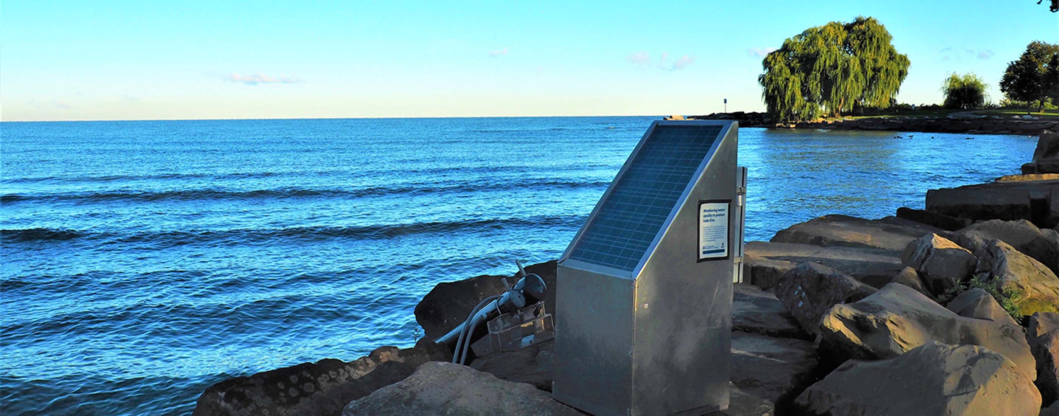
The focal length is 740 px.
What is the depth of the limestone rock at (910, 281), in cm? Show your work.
Endpoints: (891, 279), (933, 296)
Real size ≈ 35.8 cm
Apparent size = √((933 - 891)² + (296 - 279)²) = 45 px
Distance from the camera = focal length · real size / apparent size = 740 · 35.8 / 45 = 588.7 cm
